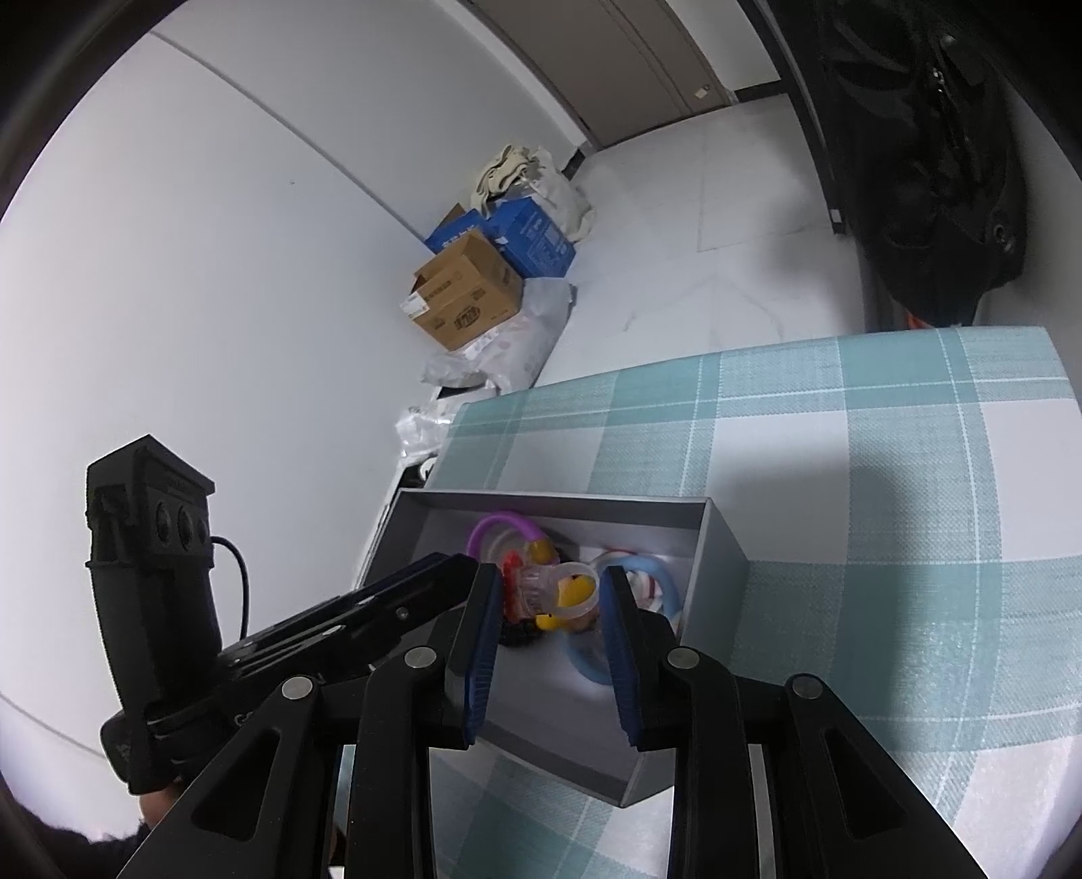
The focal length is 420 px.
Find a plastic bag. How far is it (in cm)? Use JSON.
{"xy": [508, 355], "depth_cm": 100.0}
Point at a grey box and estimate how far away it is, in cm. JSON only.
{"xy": [558, 721], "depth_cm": 17.0}
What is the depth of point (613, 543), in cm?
18.7
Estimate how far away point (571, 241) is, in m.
1.326
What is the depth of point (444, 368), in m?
1.133
